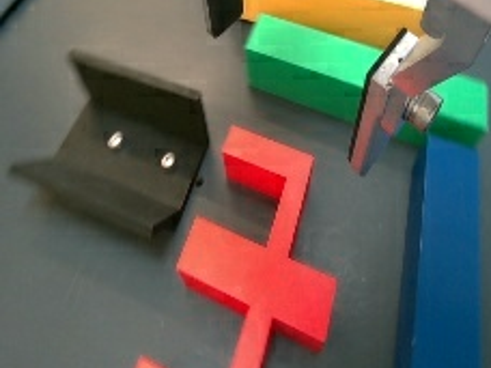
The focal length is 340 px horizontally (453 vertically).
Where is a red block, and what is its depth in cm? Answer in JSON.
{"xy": [285, 295], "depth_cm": 20.9}
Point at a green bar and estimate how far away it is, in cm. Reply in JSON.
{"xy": [324, 72], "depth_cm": 27.8}
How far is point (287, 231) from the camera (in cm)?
22.7
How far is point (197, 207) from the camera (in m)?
0.27
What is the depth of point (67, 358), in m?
0.22
